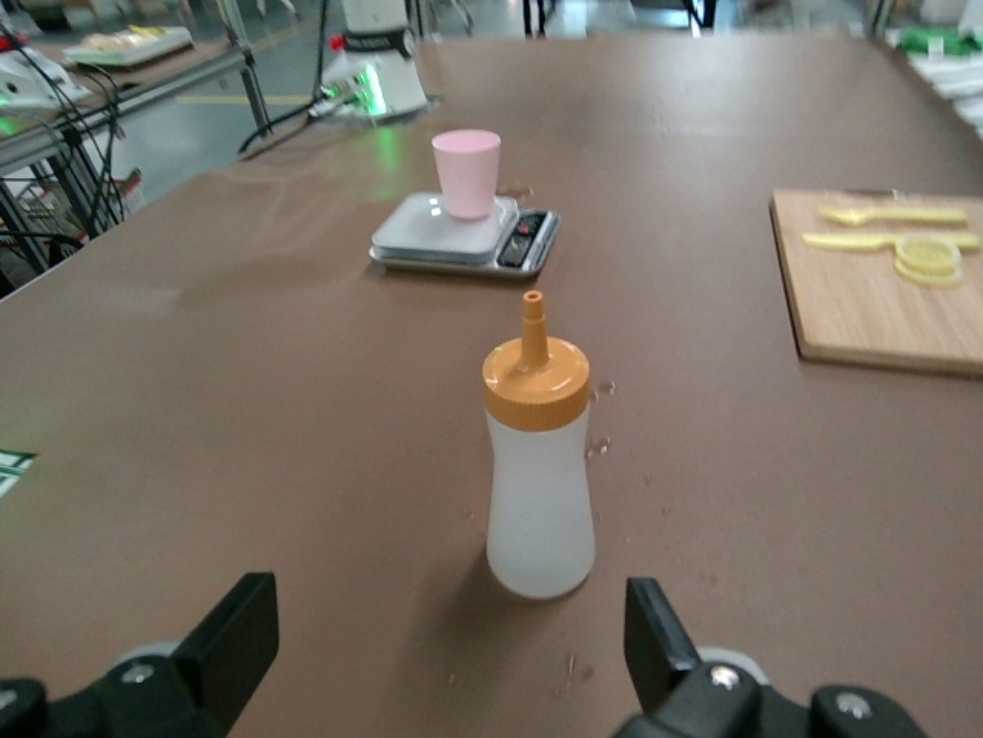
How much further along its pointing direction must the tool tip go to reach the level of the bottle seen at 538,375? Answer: 13 centimetres
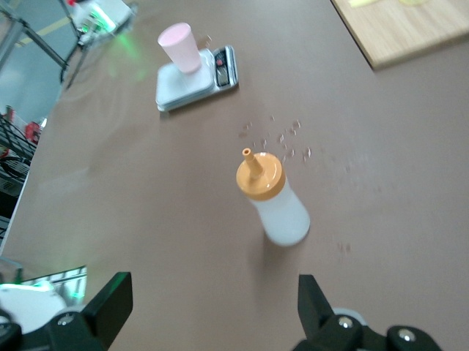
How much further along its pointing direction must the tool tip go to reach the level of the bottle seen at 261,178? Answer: 15 centimetres
